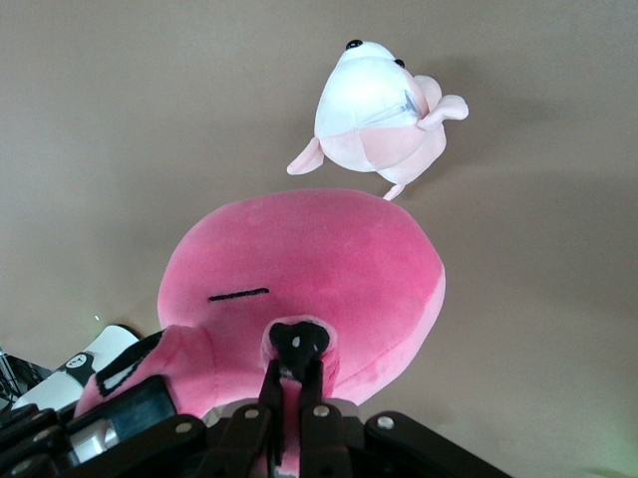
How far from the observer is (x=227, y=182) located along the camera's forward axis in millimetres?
613

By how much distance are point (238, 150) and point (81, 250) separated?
507 millimetres

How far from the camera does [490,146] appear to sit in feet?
1.467

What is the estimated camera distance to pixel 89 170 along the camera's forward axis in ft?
2.392

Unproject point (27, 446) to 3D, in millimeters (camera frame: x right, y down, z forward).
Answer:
(-93, 65, 121)

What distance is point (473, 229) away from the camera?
0.494 m

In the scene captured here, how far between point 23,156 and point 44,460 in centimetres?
88.8

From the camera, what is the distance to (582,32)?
1.229 ft

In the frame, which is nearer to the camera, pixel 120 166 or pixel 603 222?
pixel 603 222

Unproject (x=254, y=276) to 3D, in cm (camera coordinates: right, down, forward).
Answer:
(-3.2, 1.7, 18.7)

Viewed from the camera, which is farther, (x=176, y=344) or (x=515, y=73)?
(x=515, y=73)

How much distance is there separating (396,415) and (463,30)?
16.86 inches

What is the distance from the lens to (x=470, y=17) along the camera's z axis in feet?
1.327

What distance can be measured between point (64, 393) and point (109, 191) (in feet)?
1.319

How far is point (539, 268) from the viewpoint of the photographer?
481 millimetres

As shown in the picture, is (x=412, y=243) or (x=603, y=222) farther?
(x=603, y=222)

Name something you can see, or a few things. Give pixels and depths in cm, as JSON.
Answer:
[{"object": "toy", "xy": [329, 259], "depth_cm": 18.5}]

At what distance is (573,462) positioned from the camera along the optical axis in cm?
57.5
